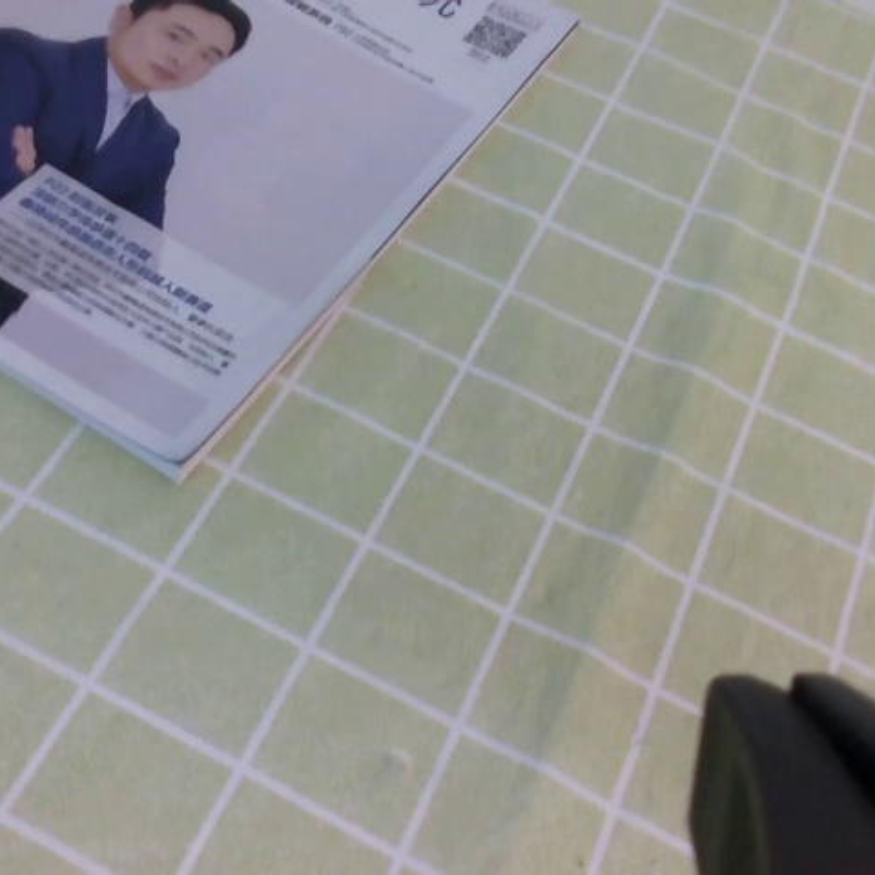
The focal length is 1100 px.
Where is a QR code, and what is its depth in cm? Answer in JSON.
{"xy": [493, 37], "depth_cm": 47.6}
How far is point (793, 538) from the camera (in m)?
0.370
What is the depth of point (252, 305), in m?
0.382
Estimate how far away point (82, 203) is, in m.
0.394
